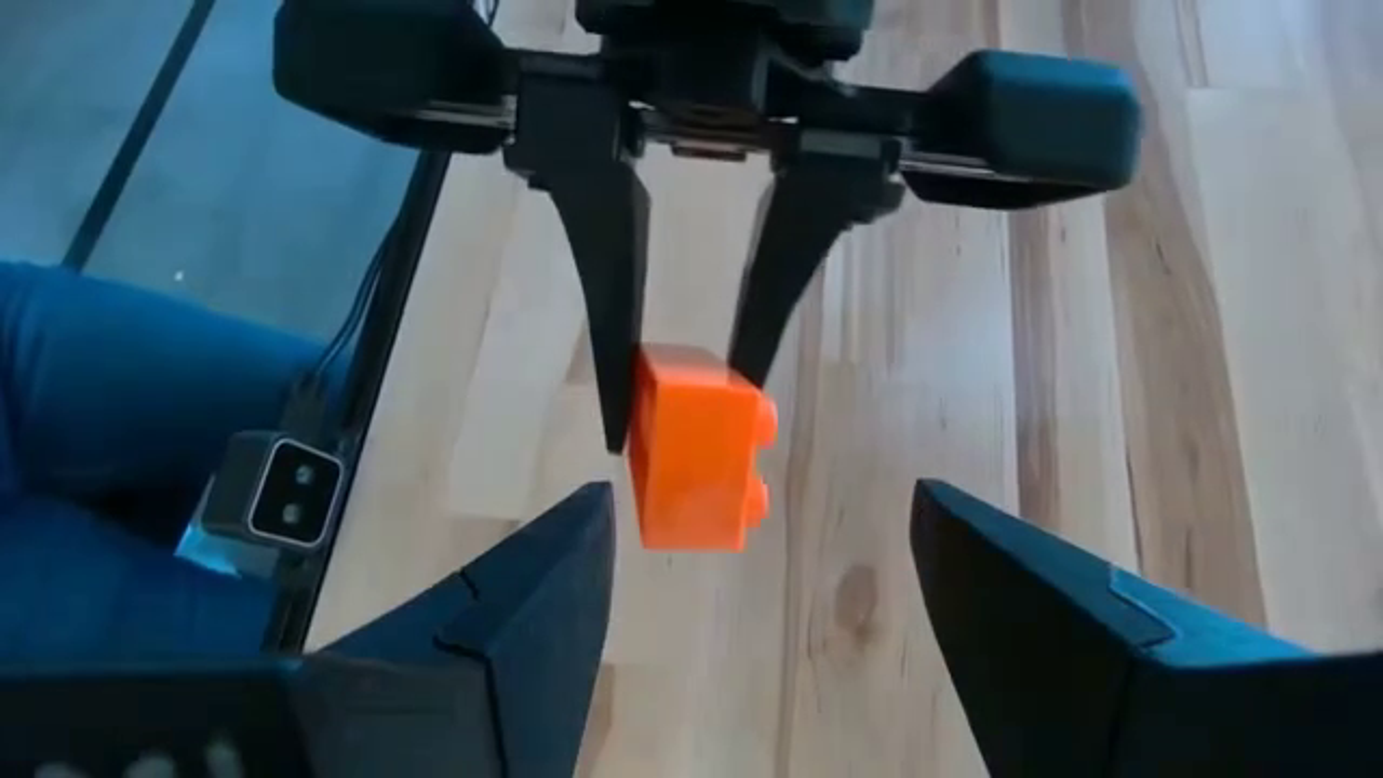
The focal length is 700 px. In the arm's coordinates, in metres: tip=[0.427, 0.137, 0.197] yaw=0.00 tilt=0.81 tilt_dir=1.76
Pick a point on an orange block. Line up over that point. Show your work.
Orange block: pixel (703, 424)
Going straight down, the gripper lands at: (819, 638)
Error right in the image ≈ -0.015 m
Error up in the image ≈ 0.025 m
Image right, in the arm's axes = (cos(yaw), sin(yaw)) = (cos(0.00), sin(0.00)) = (1.000, 0.000)
Image up, in the arm's axes = (-sin(yaw), cos(yaw)) = (0.000, 1.000)
Move = error right × image right + error up × image up = -0.015 × (1.000, 0.000) + 0.025 × (0.000, 1.000) = (-0.015, 0.025) m
Goal = tip + move = (0.427, 0.137) + (-0.015, 0.025) = (0.412, 0.162) m
Distance to move = √((-0.015)² + 0.025²) = 0.029 m
Lined up before the move (within 0.02 m)? 0.029 ≥ 0.02, so no
